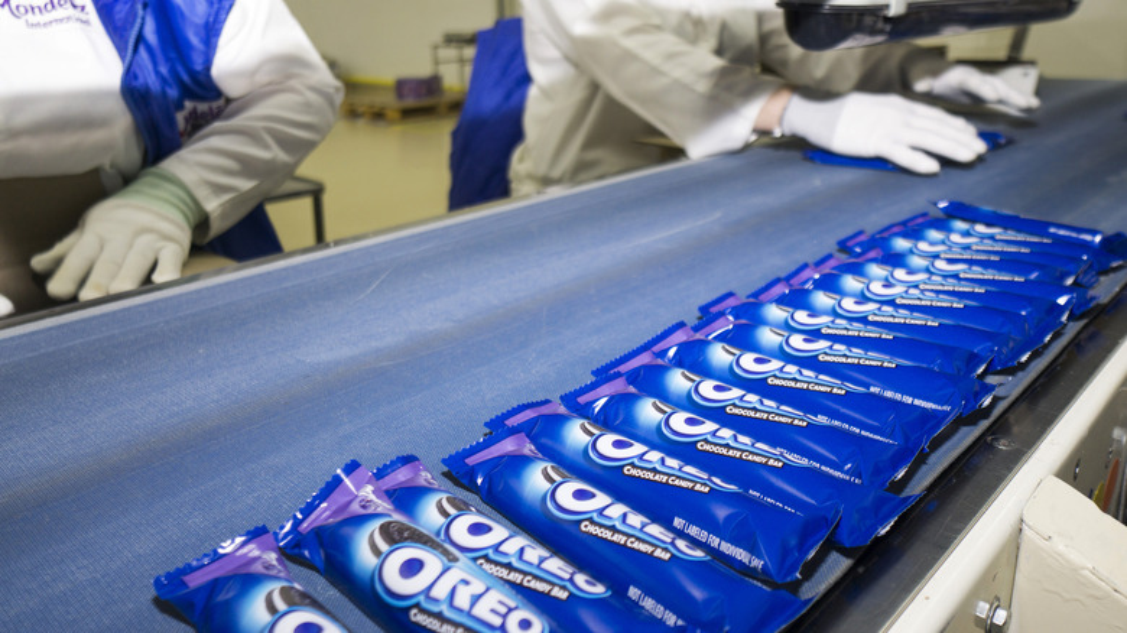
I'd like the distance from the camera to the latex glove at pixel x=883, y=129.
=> 852 mm.
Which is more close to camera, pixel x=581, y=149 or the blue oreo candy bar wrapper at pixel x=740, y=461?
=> The blue oreo candy bar wrapper at pixel x=740, y=461.
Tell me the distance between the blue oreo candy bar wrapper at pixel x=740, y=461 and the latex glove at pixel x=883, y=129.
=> 538 mm.
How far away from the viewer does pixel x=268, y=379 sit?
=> 488 mm.
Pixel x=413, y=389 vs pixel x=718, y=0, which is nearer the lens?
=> Pixel x=413, y=389.
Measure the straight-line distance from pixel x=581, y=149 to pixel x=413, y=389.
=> 680 mm.
